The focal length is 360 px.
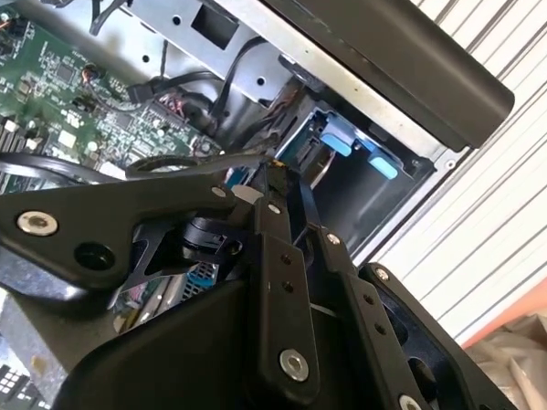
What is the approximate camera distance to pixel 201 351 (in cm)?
6.6

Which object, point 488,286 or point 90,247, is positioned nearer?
point 90,247

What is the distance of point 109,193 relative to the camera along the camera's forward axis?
0.084 m

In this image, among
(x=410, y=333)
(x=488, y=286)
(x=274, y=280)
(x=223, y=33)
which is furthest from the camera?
(x=488, y=286)

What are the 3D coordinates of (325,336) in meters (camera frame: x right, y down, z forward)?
(0.012, 0.030, 0.083)

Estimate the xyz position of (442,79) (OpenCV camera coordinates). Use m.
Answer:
(0.075, -0.056, 0.161)

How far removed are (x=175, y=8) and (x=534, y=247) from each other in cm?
42.1

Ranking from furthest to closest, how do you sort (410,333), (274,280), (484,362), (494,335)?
1. (494,335)
2. (484,362)
3. (410,333)
4. (274,280)

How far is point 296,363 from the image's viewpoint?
0.212 feet

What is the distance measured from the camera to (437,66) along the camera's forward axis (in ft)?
0.521

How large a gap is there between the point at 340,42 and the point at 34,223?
137 mm

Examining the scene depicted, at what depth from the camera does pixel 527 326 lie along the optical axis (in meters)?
0.665

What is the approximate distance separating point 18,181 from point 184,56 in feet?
0.620

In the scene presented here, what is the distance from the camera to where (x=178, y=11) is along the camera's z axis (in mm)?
214

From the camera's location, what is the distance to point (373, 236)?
8.03 inches

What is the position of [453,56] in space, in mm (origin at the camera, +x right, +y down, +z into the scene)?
(79, -66, 159)

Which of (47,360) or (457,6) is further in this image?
(457,6)

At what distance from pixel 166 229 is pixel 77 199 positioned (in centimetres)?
2.4

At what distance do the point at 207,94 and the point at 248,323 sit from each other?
0.896 ft

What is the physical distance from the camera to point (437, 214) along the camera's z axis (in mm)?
377

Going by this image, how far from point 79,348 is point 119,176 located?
29.9 cm

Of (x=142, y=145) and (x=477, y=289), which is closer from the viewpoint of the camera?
(x=142, y=145)

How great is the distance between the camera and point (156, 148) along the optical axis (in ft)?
1.076
